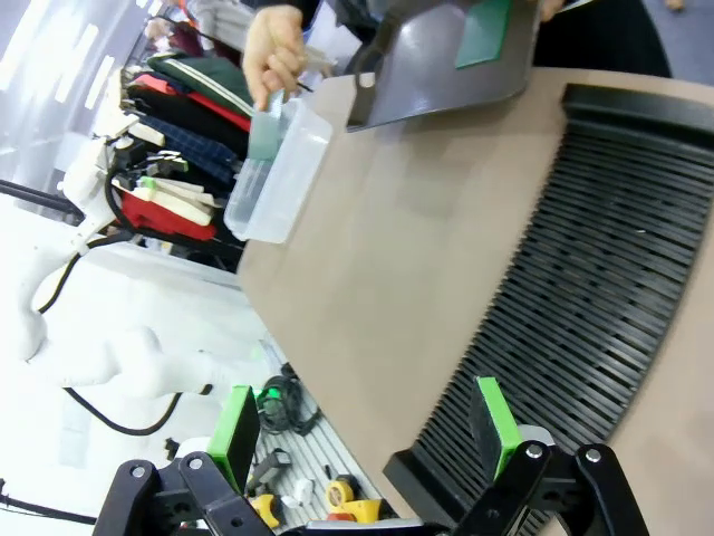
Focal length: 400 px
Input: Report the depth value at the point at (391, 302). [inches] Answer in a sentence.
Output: The z-distance from the camera to the point at (391, 302) is 22.2 in.
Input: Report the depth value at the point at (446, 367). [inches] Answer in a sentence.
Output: The z-distance from the camera to the point at (446, 367) is 17.9 in.
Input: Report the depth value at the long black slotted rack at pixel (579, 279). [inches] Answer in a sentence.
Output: The z-distance from the camera to the long black slotted rack at pixel (579, 279) is 13.4 in.
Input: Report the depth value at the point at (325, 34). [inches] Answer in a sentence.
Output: The z-distance from the camera to the point at (325, 34) is 134.1 in.
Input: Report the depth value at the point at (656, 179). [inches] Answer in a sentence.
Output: The z-distance from the camera to the point at (656, 179) is 11.5 in.
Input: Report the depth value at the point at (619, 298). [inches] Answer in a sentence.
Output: The z-distance from the camera to the point at (619, 298) is 11.8 in.
